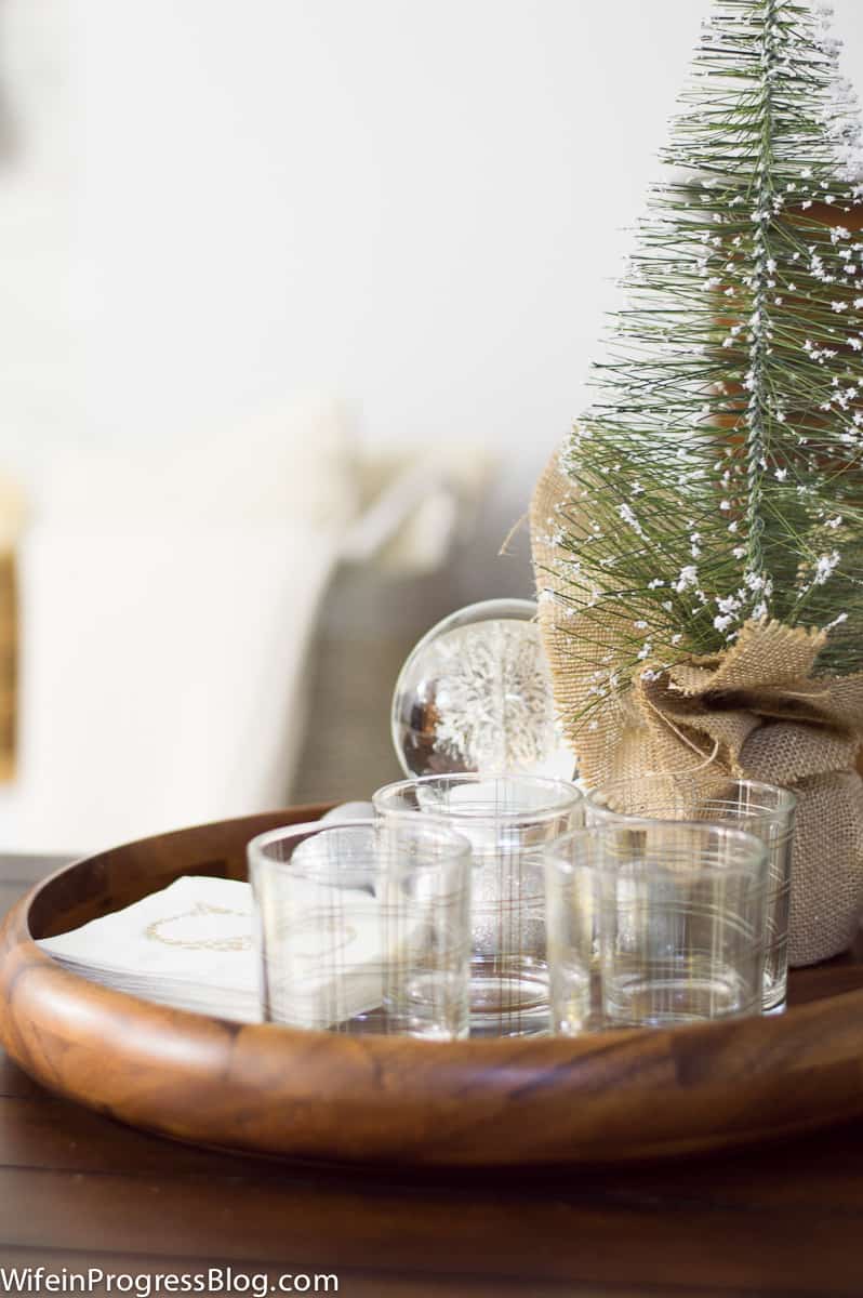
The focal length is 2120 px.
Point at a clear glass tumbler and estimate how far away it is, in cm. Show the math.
Pixel: (500, 883)
Endpoints: (481, 777), (523, 1033)
Size in the image = √((523 − 481)² + (1033 − 777)²) = 259 px
Physical size ≈ 9.8 cm
Distance = focal length × physical size ÷ size in the image = 2120 × 9.8 ÷ 259 = 80.2 cm
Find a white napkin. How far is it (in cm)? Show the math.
Pixel: (221, 952)
Endpoints: (39, 943), (382, 956)
Size in the image = √((382 − 39)² + (956 − 943)²) = 343 px
Physical size ≈ 13.1 cm
Distance = focal length × physical size ÷ size in the image = 2120 × 13.1 ÷ 343 = 81.0 cm
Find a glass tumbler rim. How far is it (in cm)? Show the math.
Pixel: (372, 830)
Endpoints: (248, 843), (468, 843)
Size in the image = 468 − 248 = 220 px
Physical size ≈ 7.8 cm
Distance = focal length × physical size ÷ size in the image = 2120 × 7.8 ÷ 220 = 75.2 cm
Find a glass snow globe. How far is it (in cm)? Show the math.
Pixel: (479, 697)
Endpoints: (473, 770), (488, 599)
Size in the image = √((488 − 473)² + (770 − 599)²) = 172 px
Physical size ≈ 8.0 cm
Distance = focal length × physical size ÷ size in the image = 2120 × 8.0 ÷ 172 = 98.6 cm
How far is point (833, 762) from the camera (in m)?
0.856
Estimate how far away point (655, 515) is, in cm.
85.9
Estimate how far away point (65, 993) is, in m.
0.747
